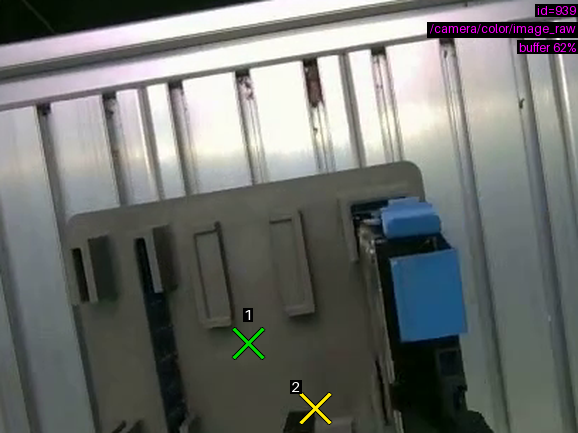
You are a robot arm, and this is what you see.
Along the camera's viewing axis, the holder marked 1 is 33 cm out.
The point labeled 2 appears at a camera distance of 32 cm.
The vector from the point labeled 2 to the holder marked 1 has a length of 5 cm.
